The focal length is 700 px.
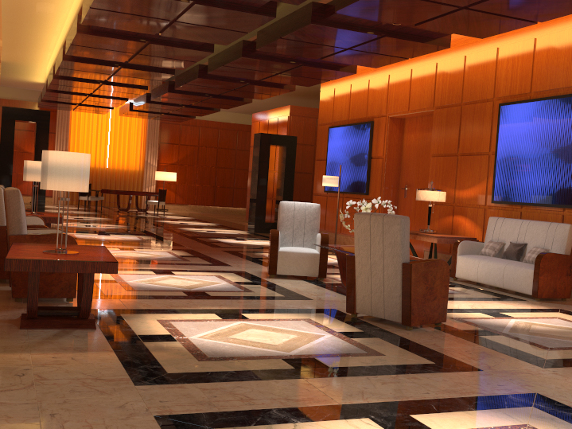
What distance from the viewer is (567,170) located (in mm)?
8869

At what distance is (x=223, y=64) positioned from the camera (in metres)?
12.8

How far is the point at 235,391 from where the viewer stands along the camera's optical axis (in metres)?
3.83

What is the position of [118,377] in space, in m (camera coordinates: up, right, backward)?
(-0.91, -0.93, -3.95)

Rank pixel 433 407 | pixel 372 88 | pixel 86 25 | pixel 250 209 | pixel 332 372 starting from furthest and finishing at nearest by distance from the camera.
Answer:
pixel 250 209, pixel 372 88, pixel 86 25, pixel 332 372, pixel 433 407

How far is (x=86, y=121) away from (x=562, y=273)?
2208cm

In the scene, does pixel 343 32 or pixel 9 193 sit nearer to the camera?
pixel 9 193

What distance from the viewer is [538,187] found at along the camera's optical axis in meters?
9.35

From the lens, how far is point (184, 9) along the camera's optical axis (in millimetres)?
8981

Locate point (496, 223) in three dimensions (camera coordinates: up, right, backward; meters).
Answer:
(-0.12, 2.94, -9.78)

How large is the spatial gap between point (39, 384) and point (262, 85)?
11880mm

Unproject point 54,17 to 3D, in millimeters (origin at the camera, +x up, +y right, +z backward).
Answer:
(3864, -4532, -13920)

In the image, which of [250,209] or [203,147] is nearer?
[250,209]

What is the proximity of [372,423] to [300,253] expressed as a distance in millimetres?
5434

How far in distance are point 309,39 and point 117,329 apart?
6.10 metres

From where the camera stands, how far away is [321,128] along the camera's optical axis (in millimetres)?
16110

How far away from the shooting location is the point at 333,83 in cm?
1569

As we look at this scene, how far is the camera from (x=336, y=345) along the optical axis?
5133 millimetres

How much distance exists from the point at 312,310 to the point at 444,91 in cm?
628

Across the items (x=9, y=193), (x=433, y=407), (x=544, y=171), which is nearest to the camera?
(x=433, y=407)

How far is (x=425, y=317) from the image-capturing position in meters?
5.97

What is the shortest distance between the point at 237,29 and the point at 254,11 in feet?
3.08

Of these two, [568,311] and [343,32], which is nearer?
[568,311]
